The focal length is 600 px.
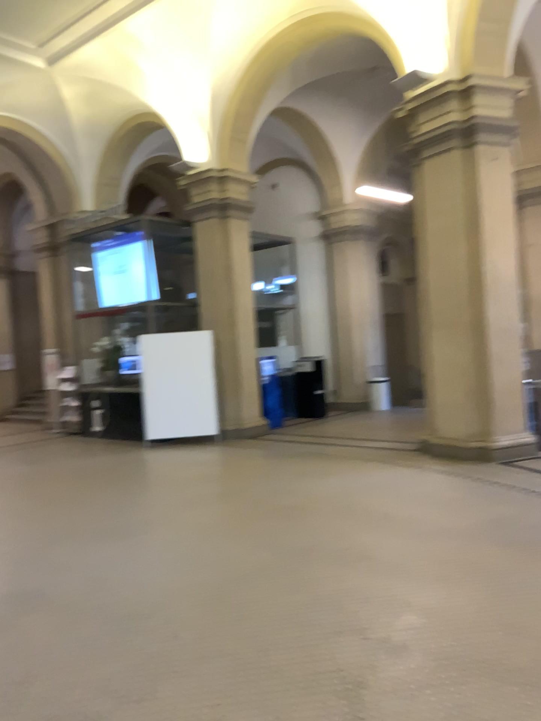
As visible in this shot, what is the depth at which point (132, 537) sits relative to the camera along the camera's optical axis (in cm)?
498

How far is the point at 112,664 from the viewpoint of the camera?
3.09 meters

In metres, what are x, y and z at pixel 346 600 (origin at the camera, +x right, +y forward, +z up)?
(0.47, 3.65, -1.50)

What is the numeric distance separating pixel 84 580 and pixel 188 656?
142 centimetres

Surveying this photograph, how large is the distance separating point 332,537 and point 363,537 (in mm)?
238

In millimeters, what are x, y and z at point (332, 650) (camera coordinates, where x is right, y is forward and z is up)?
(322, 3080, -1521)

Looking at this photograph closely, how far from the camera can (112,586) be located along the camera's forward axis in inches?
161

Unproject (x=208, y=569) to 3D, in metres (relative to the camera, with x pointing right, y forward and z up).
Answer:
(-0.43, 4.25, -1.52)

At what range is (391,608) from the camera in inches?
139

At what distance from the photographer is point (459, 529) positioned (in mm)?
4777

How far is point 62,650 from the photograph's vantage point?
3.27 m

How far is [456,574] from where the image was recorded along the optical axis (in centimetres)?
395

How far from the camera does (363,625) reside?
10.9 ft

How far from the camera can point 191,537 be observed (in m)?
4.88
